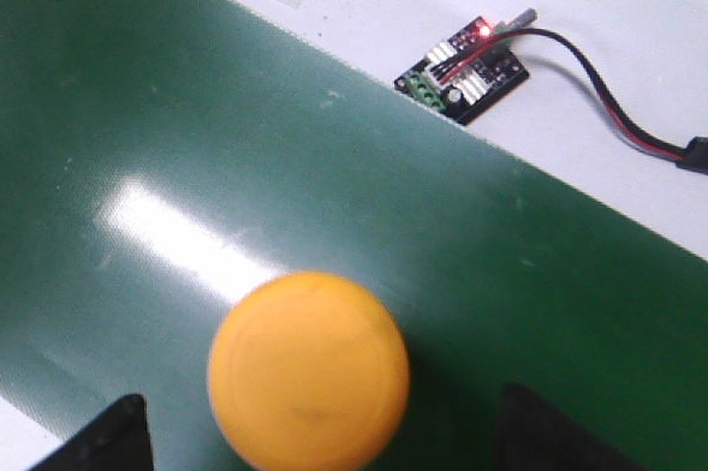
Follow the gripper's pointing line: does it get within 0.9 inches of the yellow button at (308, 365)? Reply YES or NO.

YES

